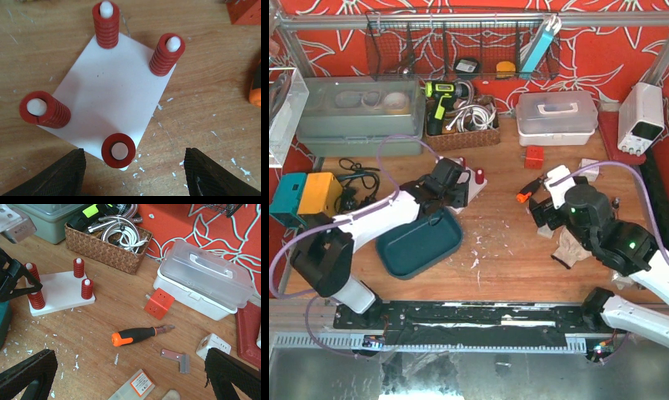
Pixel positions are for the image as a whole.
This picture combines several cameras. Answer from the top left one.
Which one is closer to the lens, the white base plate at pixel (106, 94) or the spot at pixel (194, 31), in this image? the white base plate at pixel (106, 94)
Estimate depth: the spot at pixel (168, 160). 204 mm
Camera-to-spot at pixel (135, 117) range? 198 mm
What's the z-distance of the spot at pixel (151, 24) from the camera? 254 mm
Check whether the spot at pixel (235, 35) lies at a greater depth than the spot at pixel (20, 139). yes
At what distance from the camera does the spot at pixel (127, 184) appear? 191 mm
